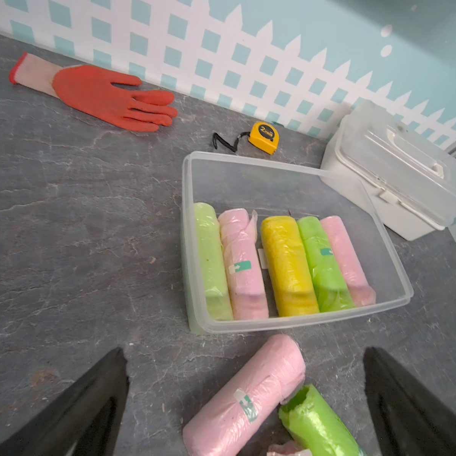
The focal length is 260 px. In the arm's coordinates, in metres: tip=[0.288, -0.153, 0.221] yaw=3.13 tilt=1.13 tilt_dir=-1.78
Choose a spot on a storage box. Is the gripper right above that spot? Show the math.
Storage box: pixel (301, 184)
Where the gripper would land: (161, 398)
Gap right in the picture ~ 0.160 m
Gap up in the picture ~ 0.269 m
Picture right, in the arm's axes = (cos(yaw), sin(yaw)) = (cos(3.13), sin(3.13)) = (-1.000, 0.012)
Picture up, in the arm's axes = (-sin(yaw), cos(yaw)) = (-0.012, -1.000)
Move = gap right * picture right + gap up * picture up = 0.160 * (-1.000, 0.012) + 0.269 * (-0.012, -1.000) = (-0.163, -0.267) m
Target = tip + move = (0.288, -0.153) + (-0.163, -0.267) = (0.125, -0.420) m
Length of the move = sqrt((-0.163)**2 + (-0.267)**2) = 0.313 m
Lined up (within 0.02 m)? 0.313 >= 0.02, so no
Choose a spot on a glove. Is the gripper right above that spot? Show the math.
Glove: pixel (133, 110)
Where the gripper would land: (161, 398)
Gap right in the picture ~ -0.113 m
Gap up in the picture ~ 0.368 m
Picture right, in the arm's axes = (cos(yaw), sin(yaw)) = (cos(3.13), sin(3.13)) = (-1.000, 0.012)
Picture up, in the arm's axes = (-sin(yaw), cos(yaw)) = (-0.012, -1.000)
Move = gap right * picture right + gap up * picture up = -0.113 * (-1.000, 0.012) + 0.368 * (-0.012, -1.000) = (0.109, -0.369) m
Target = tip + move = (0.288, -0.153) + (0.109, -0.369) = (0.397, -0.522) m
Length of the move = sqrt(0.109**2 + (-0.369)**2) = 0.385 m
Lined up (within 0.02 m)? 0.385 >= 0.02, so no
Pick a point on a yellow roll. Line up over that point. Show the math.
Yellow roll: pixel (290, 277)
Where the gripper would land: (161, 398)
Gap right in the picture ~ 0.133 m
Gap up in the picture ~ 0.123 m
Picture right, in the arm's axes = (cos(yaw), sin(yaw)) = (cos(3.13), sin(3.13)) = (-1.000, 0.012)
Picture up, in the arm's axes = (-sin(yaw), cos(yaw)) = (-0.012, -1.000)
Move = gap right * picture right + gap up * picture up = 0.133 * (-1.000, 0.012) + 0.123 * (-0.012, -1.000) = (-0.134, -0.121) m
Target = tip + move = (0.288, -0.153) + (-0.134, -0.121) = (0.154, -0.274) m
Length of the move = sqrt((-0.134)**2 + (-0.121)**2) = 0.181 m
Lined up already (within 0.02 m)? 0.181 >= 0.02, so no
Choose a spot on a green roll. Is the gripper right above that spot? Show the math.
Green roll: pixel (334, 296)
Where the gripper would land: (161, 398)
Gap right in the picture ~ 0.199 m
Gap up in the picture ~ 0.108 m
Picture right, in the arm's axes = (cos(yaw), sin(yaw)) = (cos(3.13), sin(3.13)) = (-1.000, 0.012)
Picture up, in the arm's axes = (-sin(yaw), cos(yaw)) = (-0.012, -1.000)
Move = gap right * picture right + gap up * picture up = 0.199 * (-1.000, 0.012) + 0.108 * (-0.012, -1.000) = (-0.200, -0.106) m
Target = tip + move = (0.288, -0.153) + (-0.200, -0.106) = (0.088, -0.259) m
Length of the move = sqrt((-0.200)**2 + (-0.106)**2) = 0.226 m
Lined up (within 0.02 m)? 0.226 >= 0.02, so no
